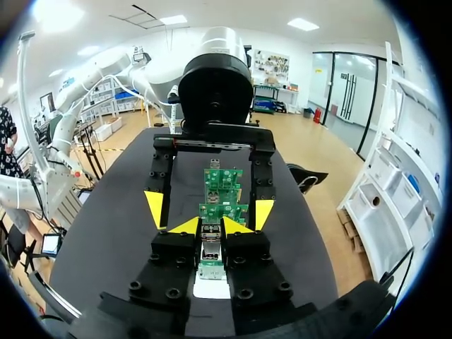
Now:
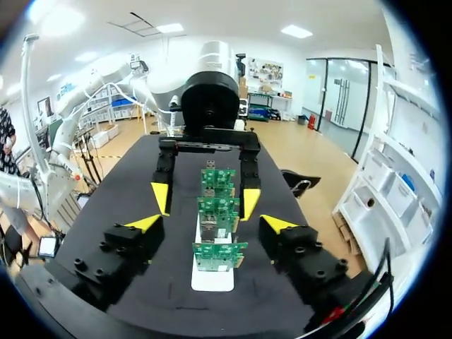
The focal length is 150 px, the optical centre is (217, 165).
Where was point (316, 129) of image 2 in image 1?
[322, 123]
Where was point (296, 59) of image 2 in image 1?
[302, 52]
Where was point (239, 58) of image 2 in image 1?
[245, 49]
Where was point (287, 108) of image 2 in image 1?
[292, 101]
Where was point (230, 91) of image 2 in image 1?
[241, 77]
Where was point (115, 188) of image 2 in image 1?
[115, 186]
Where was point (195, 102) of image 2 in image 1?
[196, 91]
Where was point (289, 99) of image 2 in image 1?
[295, 92]
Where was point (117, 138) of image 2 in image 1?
[120, 131]
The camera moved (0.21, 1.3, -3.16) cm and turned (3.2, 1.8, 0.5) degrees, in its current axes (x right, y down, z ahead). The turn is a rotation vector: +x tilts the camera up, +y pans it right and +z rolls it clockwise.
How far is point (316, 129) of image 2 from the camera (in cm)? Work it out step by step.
Match in image 1: (322, 123)
Lens distortion: too large to triangulate
Depth by eye ≈ 363.1 cm
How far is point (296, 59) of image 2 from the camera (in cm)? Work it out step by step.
Match in image 1: (302, 52)
Lens distortion: too large to triangulate
Depth by eye ≈ 324.8 cm
